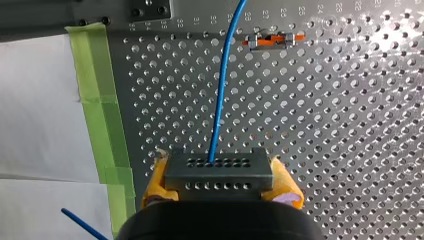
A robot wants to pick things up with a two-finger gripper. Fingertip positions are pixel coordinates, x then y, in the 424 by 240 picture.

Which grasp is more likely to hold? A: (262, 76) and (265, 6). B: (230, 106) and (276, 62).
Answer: A

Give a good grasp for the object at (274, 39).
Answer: [[272, 63], [273, 19]]

